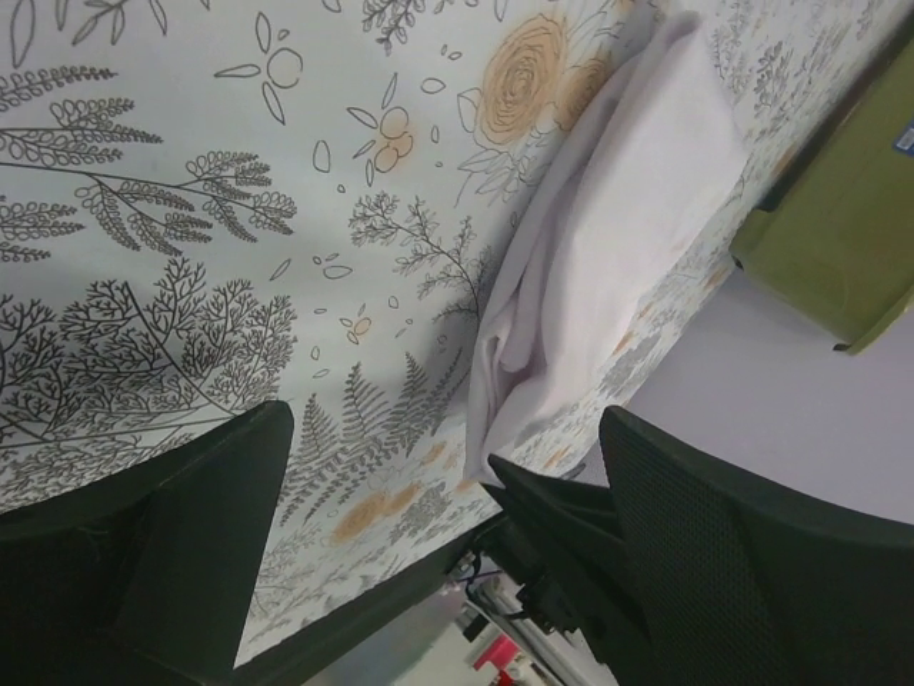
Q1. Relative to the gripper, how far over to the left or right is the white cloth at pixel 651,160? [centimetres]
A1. right by 8.2 centimetres

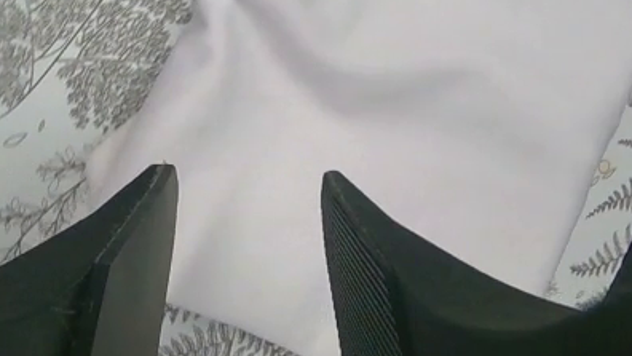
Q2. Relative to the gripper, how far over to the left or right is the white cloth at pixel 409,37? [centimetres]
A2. right by 6.5 centimetres

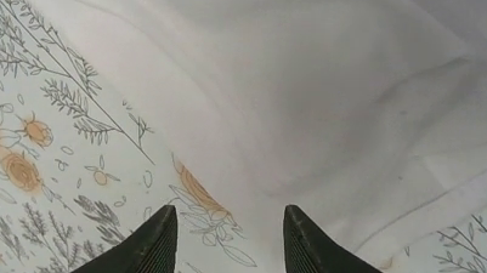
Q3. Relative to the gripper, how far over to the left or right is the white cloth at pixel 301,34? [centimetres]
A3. right by 2.9 centimetres

